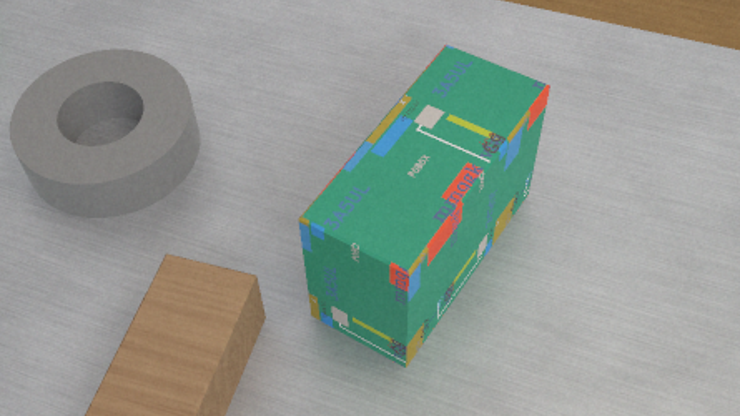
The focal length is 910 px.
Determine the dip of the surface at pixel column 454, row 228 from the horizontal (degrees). 89°
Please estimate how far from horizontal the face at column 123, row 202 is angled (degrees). 90°
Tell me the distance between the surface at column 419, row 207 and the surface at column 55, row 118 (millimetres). 151 millimeters
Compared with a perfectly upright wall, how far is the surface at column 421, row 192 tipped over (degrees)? 90°
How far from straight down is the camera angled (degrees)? 38°
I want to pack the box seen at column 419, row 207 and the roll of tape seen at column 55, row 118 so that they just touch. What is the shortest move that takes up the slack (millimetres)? 74 millimeters
